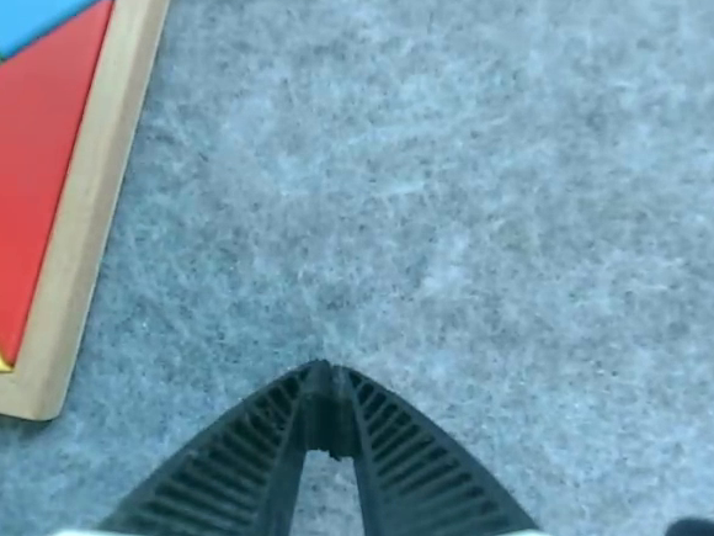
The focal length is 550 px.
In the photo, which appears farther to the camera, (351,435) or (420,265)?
(420,265)

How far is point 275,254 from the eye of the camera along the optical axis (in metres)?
0.139

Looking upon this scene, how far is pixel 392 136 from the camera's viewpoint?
0.142 metres

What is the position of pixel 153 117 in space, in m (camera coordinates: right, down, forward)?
(-0.054, -0.039, 0.148)

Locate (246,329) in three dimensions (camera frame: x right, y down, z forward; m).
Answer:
(-0.027, 0.015, 0.137)

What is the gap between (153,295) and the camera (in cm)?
14.0

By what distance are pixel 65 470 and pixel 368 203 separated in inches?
3.81

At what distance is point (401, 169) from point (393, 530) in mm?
87

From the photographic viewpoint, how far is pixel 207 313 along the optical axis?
13.8cm

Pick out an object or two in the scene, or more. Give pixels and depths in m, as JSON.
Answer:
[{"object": "grey tabletop", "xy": [449, 162], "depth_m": 0.139}]

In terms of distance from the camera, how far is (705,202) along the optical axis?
0.133 m

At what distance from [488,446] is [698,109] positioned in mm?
98

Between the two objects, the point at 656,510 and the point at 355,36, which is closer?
the point at 656,510

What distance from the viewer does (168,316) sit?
0.139 m

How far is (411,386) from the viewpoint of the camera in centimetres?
13.2

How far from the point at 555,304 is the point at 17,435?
13.4cm

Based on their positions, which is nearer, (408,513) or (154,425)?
(408,513)

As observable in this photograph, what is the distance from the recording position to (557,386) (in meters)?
0.130
